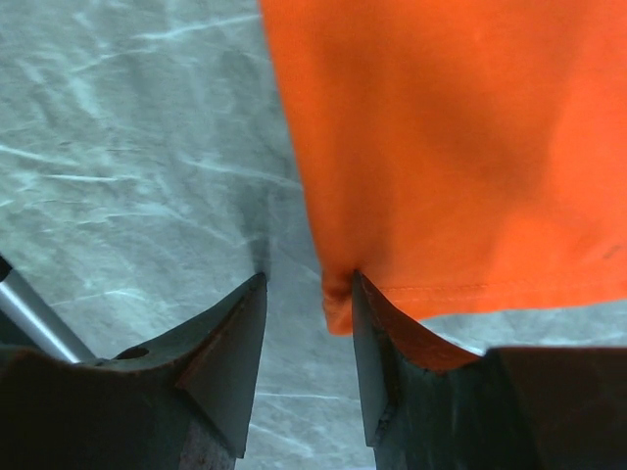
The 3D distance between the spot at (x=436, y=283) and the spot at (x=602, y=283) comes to 67 millimeters.
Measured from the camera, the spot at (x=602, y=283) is 152 millimeters away.
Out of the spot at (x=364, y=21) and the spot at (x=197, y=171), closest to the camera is the spot at (x=364, y=21).
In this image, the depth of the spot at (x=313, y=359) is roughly 189 millimeters.
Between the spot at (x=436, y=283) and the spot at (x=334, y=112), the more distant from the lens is the spot at (x=436, y=283).
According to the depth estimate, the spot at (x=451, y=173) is 118 millimeters from the camera.
